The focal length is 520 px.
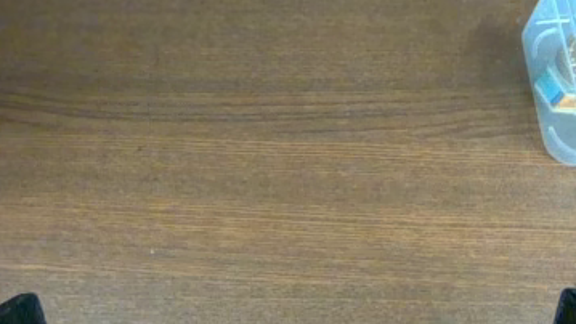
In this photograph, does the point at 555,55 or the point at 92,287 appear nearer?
the point at 555,55

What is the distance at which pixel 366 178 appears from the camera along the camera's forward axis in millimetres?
349

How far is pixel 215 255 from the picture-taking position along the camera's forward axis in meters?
0.341

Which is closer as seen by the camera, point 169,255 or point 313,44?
point 169,255

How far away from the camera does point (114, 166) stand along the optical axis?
366 millimetres

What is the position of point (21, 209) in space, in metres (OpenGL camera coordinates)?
(-0.181, -0.032, -0.362)

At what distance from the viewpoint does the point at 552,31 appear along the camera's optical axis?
0.317 metres

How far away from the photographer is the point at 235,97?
375 millimetres

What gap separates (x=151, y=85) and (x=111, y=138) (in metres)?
0.048

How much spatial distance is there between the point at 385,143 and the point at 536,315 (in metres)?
0.141

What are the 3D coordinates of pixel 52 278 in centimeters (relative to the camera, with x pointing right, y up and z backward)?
(-15.2, -7.5, -34.5)

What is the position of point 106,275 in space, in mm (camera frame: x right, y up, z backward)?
(-116, -72, -343)

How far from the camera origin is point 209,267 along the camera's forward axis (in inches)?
13.34

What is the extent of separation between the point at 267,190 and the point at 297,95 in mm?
72

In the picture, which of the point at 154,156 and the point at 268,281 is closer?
the point at 268,281

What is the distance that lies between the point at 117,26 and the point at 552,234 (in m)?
0.345

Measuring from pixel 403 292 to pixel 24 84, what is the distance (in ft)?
1.017

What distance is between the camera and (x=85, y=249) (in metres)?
0.349

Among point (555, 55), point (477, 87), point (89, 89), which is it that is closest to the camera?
point (555, 55)

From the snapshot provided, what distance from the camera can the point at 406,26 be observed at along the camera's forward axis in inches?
15.07

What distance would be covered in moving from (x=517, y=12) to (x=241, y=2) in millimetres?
210

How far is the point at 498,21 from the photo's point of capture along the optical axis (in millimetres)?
379

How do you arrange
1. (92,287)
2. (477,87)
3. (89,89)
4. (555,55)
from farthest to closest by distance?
(89,89) > (477,87) > (92,287) > (555,55)
